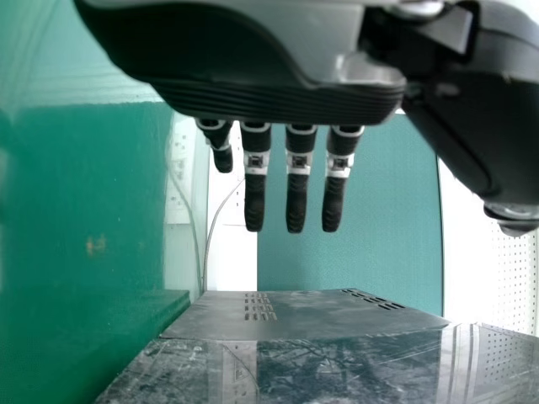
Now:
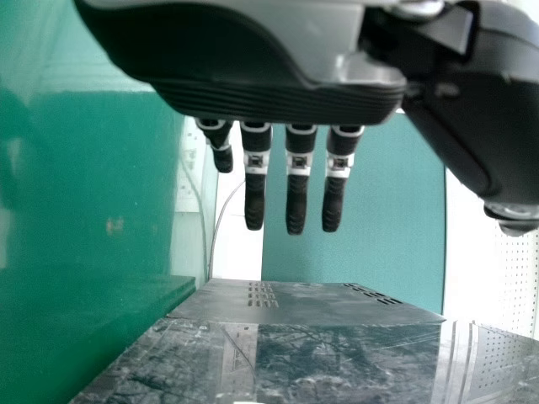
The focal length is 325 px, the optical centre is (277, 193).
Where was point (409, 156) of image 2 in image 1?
[402, 156]
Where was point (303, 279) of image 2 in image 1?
[300, 287]
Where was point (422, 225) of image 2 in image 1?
[418, 226]
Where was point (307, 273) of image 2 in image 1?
[304, 280]
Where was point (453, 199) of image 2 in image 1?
[448, 198]
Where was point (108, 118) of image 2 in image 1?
[83, 128]
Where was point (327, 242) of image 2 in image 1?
[322, 248]
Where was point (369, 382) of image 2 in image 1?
[380, 402]
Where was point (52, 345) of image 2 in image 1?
[32, 380]
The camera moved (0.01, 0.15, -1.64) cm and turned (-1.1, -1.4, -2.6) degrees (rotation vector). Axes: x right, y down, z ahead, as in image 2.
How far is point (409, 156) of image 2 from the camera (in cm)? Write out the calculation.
Match in image 1: (402, 156)
Lens distortion: too large to triangulate
Estimated depth ≈ 82.5 cm
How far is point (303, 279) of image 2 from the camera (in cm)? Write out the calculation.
Match in image 1: (300, 287)
Lens distortion: small
Without the rotation = (300, 287) rotated by (1.1, 1.4, 2.6) degrees = (304, 282)
Disparity in y = 282 - 279 = 3 px, too small to triangulate
Estimated depth ≈ 74.9 cm
